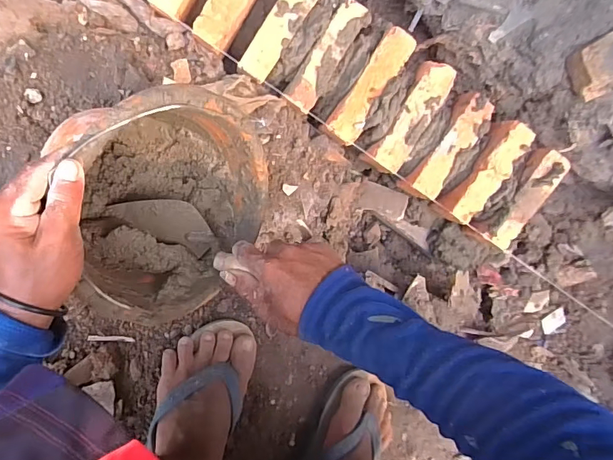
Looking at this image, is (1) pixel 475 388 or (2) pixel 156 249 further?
(2) pixel 156 249

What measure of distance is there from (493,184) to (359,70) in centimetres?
26.1

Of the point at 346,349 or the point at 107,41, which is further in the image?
the point at 107,41

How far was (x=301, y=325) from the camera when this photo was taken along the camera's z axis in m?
0.402

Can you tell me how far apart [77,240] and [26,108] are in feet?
1.040

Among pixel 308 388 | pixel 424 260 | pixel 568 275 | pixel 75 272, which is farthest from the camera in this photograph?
pixel 568 275

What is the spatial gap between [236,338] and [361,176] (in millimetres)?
355

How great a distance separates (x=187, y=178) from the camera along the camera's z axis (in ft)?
1.765

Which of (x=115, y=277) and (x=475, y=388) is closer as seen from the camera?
(x=475, y=388)

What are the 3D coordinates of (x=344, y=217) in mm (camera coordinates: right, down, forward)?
(64, -22, 805)

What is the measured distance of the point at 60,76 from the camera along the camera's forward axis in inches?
20.39

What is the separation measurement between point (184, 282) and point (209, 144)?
6.57 inches

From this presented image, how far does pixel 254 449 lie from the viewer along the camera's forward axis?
23.82 inches

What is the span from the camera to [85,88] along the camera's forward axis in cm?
54.0

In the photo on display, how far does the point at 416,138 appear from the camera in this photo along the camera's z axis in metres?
0.654

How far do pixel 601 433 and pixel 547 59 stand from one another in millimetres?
543

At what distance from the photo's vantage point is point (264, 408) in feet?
2.003

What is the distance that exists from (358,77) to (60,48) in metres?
0.398

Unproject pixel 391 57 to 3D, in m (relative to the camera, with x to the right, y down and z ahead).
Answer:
(0.111, -0.237, 0.625)

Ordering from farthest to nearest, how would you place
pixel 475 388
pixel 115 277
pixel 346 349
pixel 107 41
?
pixel 107 41, pixel 115 277, pixel 346 349, pixel 475 388

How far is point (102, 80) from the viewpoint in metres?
0.551

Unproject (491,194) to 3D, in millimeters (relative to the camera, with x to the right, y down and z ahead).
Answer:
(270, -53, 698)

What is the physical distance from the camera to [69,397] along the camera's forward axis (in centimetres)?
16.9
